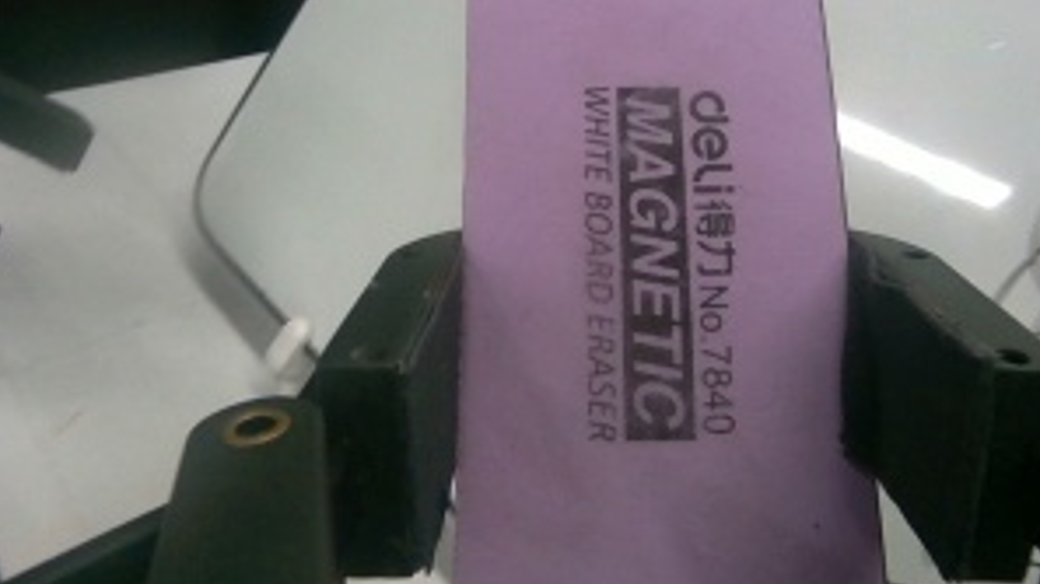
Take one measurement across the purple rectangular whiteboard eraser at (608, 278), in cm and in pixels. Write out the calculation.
Actual size ~ 4.5 cm
Endpoints: (467, 278), (842, 278)
Apparent size = 842 - 467 = 375 px
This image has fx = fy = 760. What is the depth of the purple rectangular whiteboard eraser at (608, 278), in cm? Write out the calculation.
Depth = focal length * actual size / apparent size = 760 * 4.5 / 375 = 9.1 cm
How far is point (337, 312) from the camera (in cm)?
28.8
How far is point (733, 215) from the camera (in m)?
0.093
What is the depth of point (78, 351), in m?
0.314
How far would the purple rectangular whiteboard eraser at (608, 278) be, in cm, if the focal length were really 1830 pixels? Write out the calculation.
Depth = focal length * actual size / apparent size = 1830 * 4.5 / 375 = 22.0 cm
